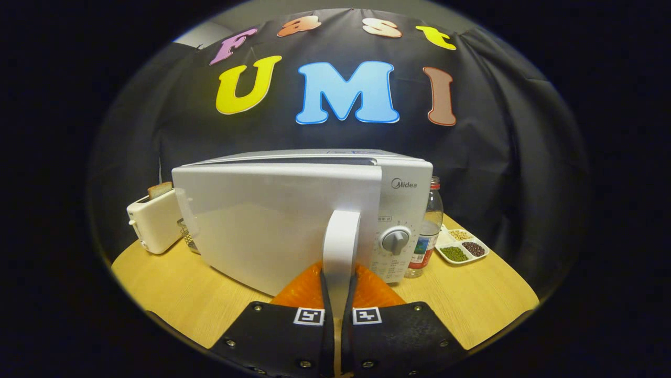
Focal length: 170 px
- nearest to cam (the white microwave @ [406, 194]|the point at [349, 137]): The white microwave @ [406, 194]
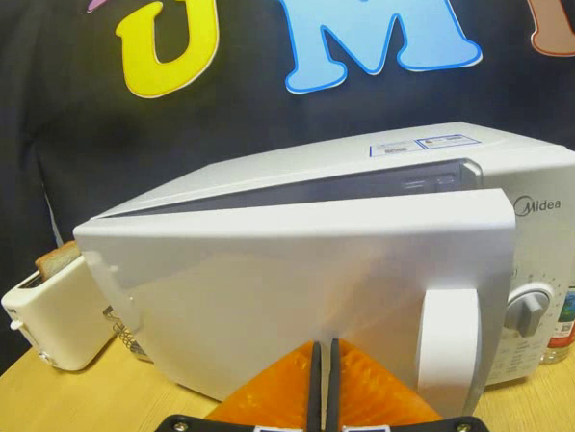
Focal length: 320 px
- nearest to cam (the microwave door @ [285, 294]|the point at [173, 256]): The microwave door @ [285, 294]
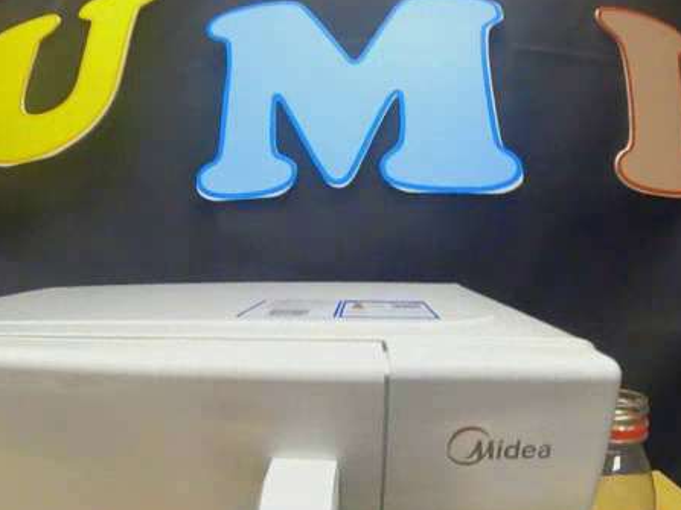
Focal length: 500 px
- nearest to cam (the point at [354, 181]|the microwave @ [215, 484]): The microwave @ [215, 484]
